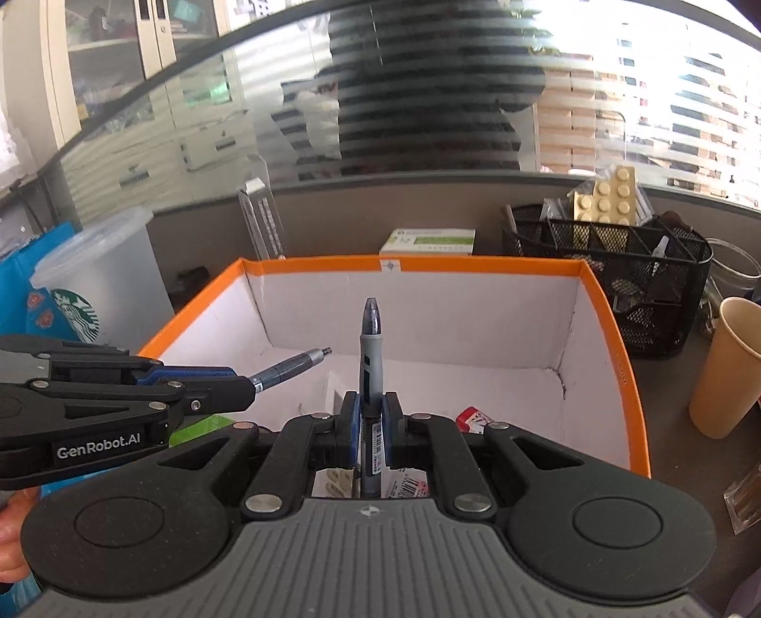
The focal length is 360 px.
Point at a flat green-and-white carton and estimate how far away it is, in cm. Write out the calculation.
Pixel: (428, 240)
Opposite edges: (386, 241), (474, 241)
Span in pixels = 474 - 386 = 88 px
Physical span: about 9.4 cm
Distance = focal length * physical span / span in pixels = 360 * 9.4 / 88 = 38.5 cm
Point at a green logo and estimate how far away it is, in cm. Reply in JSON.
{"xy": [77, 314], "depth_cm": 27.2}
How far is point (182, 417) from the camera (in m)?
0.132
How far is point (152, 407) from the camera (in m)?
0.107
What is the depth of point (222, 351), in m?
0.290
